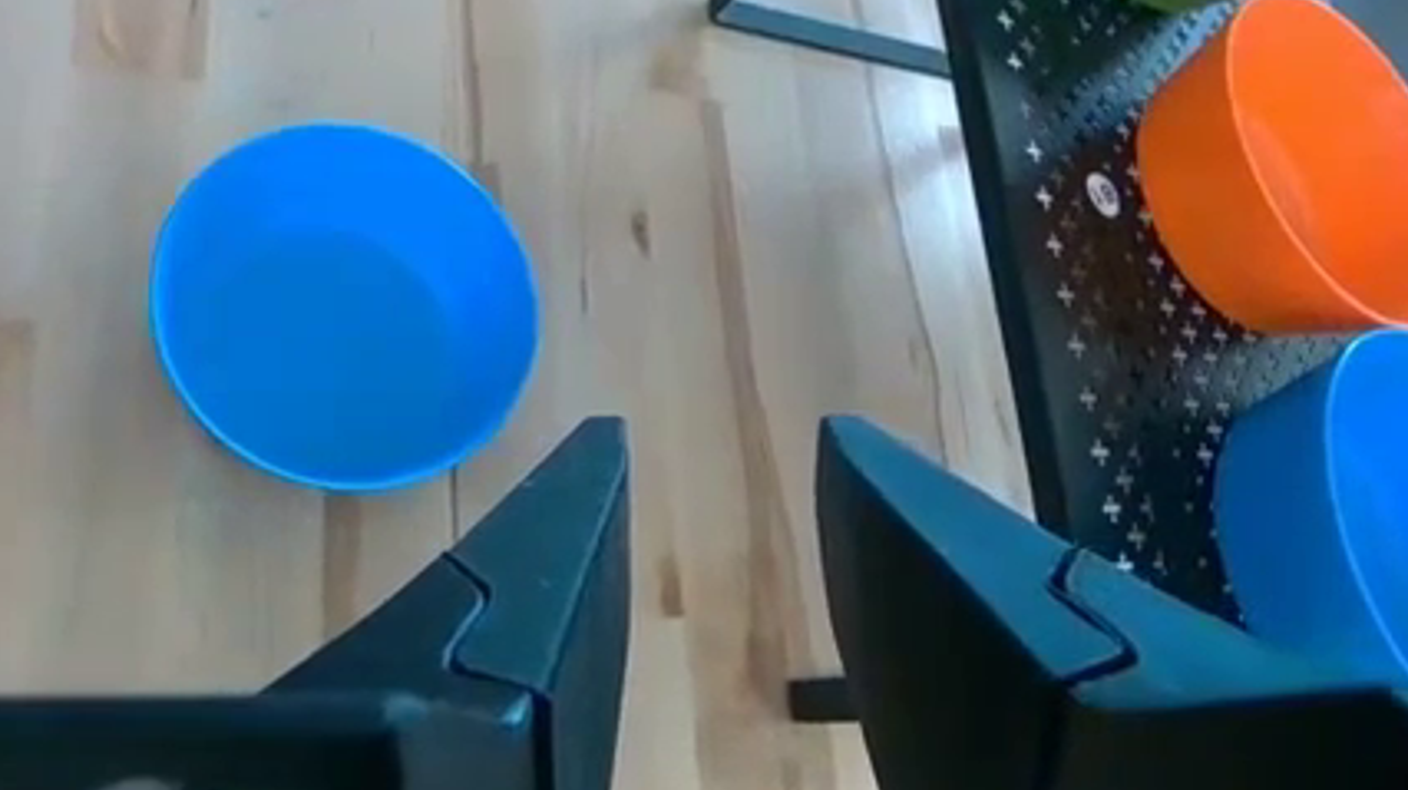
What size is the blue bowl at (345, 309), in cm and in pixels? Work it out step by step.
Real size ≈ 11.9 cm
Edge pixels: (167, 219), (516, 393)
Size in pixels = √((516 - 167)² + (393 - 219)²) = 390 px
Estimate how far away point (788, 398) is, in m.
0.455
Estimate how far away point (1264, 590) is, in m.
0.301
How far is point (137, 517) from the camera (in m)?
0.326
